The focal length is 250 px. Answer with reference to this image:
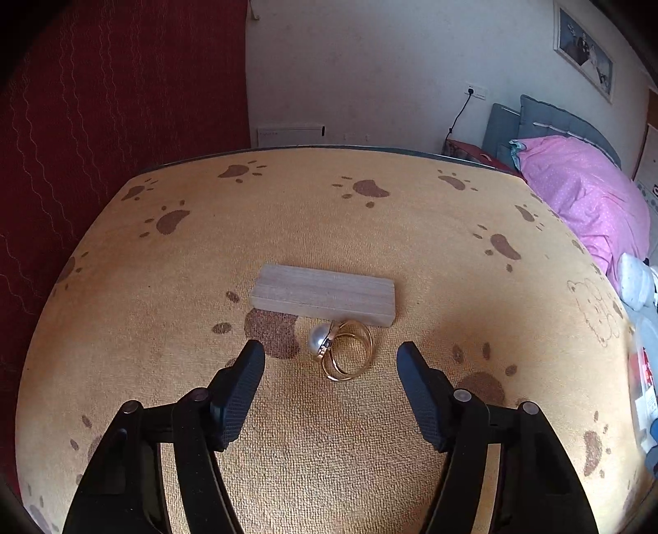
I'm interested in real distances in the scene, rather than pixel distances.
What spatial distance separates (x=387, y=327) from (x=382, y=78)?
151.2cm

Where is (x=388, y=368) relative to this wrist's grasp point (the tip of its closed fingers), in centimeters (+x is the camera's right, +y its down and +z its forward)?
(3.5, 1.8, 1.0)

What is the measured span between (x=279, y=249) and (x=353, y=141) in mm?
1444

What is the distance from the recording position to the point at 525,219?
282 millimetres

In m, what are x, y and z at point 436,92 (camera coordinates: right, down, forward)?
(0.643, -1.127, 1.116)

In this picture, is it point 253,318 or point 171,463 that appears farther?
point 253,318

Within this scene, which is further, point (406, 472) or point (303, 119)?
point (303, 119)

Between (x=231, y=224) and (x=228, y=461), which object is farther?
(x=231, y=224)

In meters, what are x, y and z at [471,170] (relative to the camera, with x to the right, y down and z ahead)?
(0.250, -0.193, 0.367)

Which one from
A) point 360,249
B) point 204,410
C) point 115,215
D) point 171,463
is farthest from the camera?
point 115,215

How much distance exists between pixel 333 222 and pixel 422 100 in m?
1.495

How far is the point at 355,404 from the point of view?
0.413ft

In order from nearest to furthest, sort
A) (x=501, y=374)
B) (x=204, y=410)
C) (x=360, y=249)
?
(x=204, y=410), (x=501, y=374), (x=360, y=249)

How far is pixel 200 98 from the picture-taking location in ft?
1.812

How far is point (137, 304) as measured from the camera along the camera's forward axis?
0.513 ft

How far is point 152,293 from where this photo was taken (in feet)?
0.538

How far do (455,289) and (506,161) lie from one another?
1590 mm

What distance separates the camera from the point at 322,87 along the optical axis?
1.122 metres

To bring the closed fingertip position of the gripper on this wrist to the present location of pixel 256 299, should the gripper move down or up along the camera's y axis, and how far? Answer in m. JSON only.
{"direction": "up", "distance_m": 0.022}

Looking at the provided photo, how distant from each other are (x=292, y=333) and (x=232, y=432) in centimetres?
8.6

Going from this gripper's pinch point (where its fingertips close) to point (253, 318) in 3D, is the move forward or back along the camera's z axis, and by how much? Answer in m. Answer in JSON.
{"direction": "forward", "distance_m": 0.027}

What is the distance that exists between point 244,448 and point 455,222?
0.896 feet

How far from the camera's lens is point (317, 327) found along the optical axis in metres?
0.155

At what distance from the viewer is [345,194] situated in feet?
0.855

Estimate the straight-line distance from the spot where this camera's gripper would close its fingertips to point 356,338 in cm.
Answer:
2.4

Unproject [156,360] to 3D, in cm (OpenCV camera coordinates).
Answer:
(-11.2, 5.2, 13.0)

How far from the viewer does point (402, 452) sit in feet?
0.353
